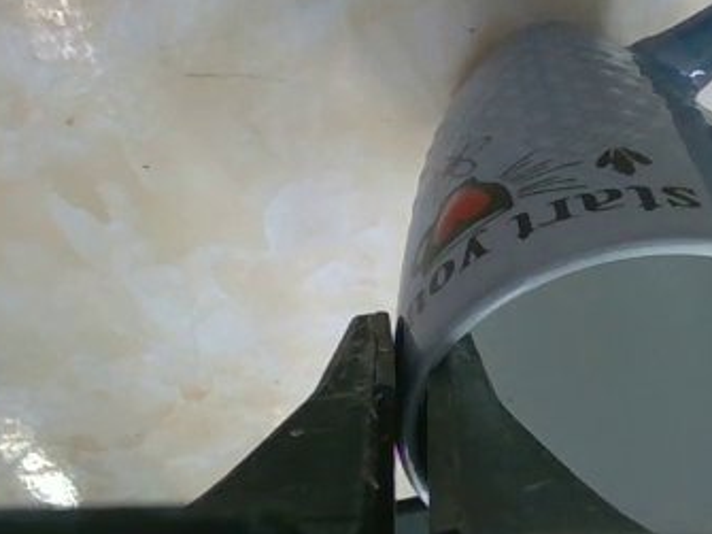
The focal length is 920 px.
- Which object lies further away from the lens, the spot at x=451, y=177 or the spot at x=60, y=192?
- The spot at x=60, y=192 is farther.
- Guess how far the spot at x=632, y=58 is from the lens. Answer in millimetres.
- Estimated at 162 mm.
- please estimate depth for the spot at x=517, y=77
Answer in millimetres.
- Approximately 162 mm.
